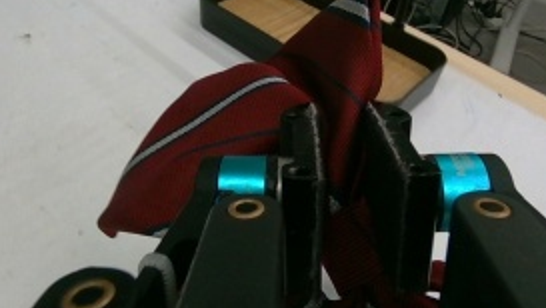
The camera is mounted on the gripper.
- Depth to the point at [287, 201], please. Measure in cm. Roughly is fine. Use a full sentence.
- From the lens, the point at [287, 201] is about 8 cm away.
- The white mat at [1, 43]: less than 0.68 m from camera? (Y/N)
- Y
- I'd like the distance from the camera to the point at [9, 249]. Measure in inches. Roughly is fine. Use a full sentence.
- The point at [9, 249] appears at a camera distance of 9 in.
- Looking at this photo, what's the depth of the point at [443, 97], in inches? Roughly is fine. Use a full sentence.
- From the viewpoint of this photo, the point at [443, 97] is 13 in away.
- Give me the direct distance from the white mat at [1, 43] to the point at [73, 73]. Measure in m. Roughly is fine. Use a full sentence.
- The white mat at [1, 43] and the point at [73, 73] sit about 0.07 m from each other.
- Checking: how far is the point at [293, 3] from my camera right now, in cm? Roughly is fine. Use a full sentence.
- The camera sees the point at [293, 3] at a depth of 40 cm.
